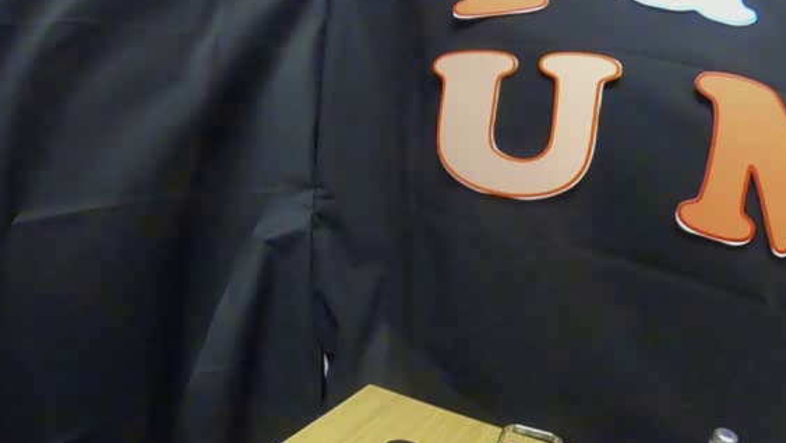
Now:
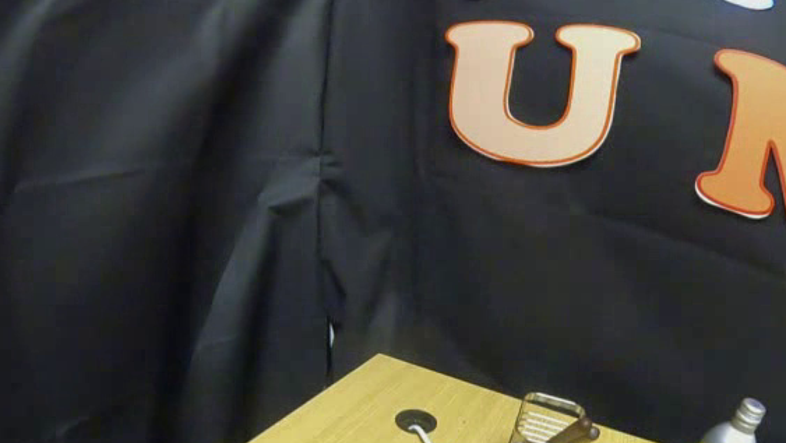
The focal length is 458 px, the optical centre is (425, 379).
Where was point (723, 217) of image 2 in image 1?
[704, 245]
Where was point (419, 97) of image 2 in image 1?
[409, 128]
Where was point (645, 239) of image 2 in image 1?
[627, 269]
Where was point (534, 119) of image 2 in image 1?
[518, 151]
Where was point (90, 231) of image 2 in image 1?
[89, 263]
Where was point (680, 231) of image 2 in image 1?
[661, 260]
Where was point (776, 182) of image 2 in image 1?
[757, 207]
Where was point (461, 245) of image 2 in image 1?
[449, 277]
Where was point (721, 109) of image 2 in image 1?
[701, 135]
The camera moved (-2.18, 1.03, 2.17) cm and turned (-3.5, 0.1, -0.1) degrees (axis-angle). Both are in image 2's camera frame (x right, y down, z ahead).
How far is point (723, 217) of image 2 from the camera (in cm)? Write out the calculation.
Same point in image 1: (704, 245)
Lens distortion: too large to triangulate
Estimated depth ≈ 50.6 cm
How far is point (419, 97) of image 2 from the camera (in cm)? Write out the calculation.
Same point in image 1: (409, 128)
Lens distortion: too large to triangulate
Estimated depth ≈ 68.8 cm
